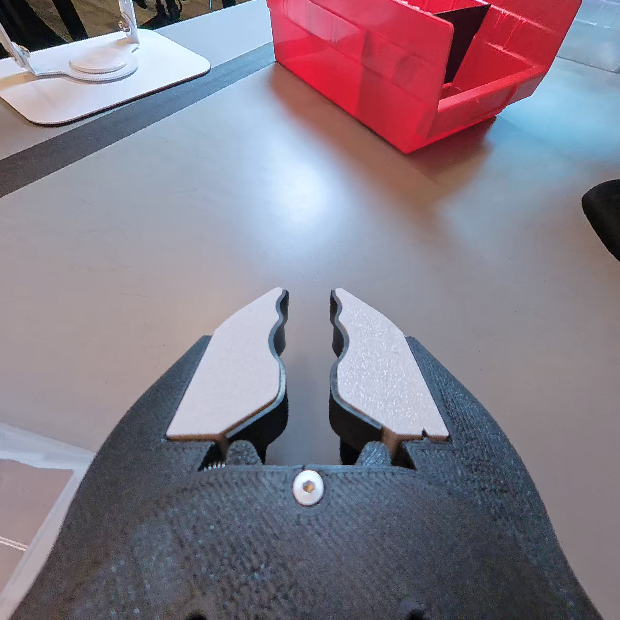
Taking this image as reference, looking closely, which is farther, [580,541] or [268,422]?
[580,541]

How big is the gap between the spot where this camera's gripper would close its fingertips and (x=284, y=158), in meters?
0.20

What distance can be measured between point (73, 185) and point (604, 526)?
1.467 feet

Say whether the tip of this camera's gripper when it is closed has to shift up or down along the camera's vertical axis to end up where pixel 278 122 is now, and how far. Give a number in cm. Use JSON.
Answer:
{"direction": "up", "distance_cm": 21.0}

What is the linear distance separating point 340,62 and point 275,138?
4.31 inches

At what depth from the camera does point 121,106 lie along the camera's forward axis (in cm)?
29.5

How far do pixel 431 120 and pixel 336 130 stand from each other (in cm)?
10.8

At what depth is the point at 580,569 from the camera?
0.13 metres

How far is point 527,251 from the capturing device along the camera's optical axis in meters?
0.24

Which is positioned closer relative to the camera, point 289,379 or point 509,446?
point 509,446

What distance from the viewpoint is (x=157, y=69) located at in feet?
1.09

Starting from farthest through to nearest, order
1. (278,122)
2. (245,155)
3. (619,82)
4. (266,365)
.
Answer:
(619,82), (278,122), (245,155), (266,365)

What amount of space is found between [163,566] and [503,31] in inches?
20.71

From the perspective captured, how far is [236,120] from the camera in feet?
0.98

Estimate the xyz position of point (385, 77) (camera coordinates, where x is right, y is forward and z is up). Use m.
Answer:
(0.074, 0.256, 0.228)

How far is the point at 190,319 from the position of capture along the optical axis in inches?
7.15

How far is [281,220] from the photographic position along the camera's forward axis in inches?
9.17

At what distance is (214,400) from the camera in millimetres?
71

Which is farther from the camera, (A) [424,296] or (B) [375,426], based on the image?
(A) [424,296]

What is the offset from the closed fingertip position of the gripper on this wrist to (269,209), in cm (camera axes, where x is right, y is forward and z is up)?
(-3.7, 9.3, 8.3)

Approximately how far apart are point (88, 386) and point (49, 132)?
0.28m

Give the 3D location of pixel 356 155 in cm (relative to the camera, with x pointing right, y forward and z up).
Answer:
(5.1, 28.6, 17.0)

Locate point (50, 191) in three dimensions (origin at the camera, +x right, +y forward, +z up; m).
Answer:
(-0.226, 0.227, 0.104)

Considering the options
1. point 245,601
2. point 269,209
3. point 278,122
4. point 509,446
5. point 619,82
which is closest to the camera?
point 245,601

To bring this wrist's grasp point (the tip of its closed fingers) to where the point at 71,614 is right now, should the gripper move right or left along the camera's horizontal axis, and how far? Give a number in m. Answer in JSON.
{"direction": "left", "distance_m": 0.033}

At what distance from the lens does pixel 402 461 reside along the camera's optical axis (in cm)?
6.2

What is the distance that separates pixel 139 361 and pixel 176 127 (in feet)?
0.86
